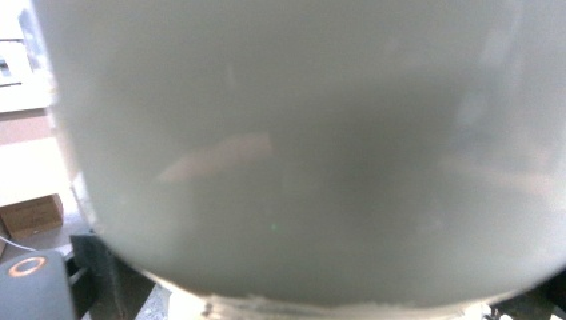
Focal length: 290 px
please estimate depth for pixel (31, 270)
=> 2.8 inches
Depth to pixel (59, 230), please.
=> 59.7 inches
Please report the distance between the lens and pixel (46, 151).
=> 43.6 inches
